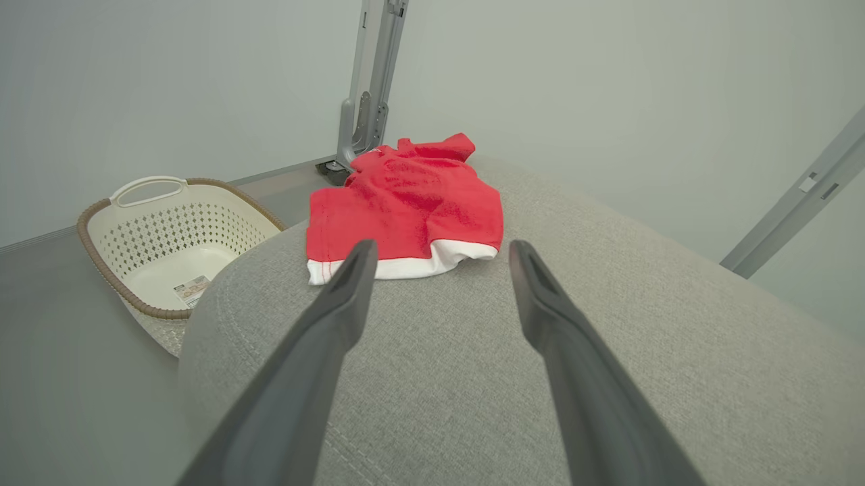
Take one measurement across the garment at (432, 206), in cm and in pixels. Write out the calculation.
Real size: about 19.0 cm
Edges: (310, 217), (500, 200)
Size in pixels = sqrt((500 - 310)^2 + (217 - 200)^2) = 191 px
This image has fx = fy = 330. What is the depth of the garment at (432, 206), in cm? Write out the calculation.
Distance = focal length * real size / size in pixels = 330 * 19.0 / 191 = 32.8 cm
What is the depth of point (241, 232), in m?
0.659
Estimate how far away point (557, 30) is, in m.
0.693
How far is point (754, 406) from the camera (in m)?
0.242
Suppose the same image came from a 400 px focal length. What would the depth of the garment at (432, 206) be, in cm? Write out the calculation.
Distance = focal length * real size / size in pixels = 400 * 19.0 / 191 = 39.8 cm
